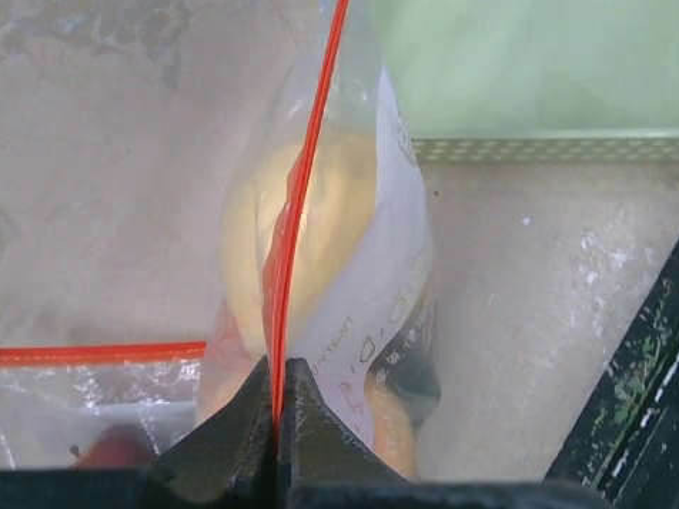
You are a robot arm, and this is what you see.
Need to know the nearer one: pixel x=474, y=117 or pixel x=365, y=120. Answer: pixel x=365, y=120
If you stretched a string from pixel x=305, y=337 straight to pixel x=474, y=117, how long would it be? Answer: 11.7 inches
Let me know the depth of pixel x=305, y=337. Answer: 5.9 inches
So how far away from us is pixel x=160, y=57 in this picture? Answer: 16.1 inches
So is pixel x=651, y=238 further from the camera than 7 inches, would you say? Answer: yep
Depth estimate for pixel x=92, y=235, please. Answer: 15.3 inches
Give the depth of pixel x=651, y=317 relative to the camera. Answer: 15.4 inches
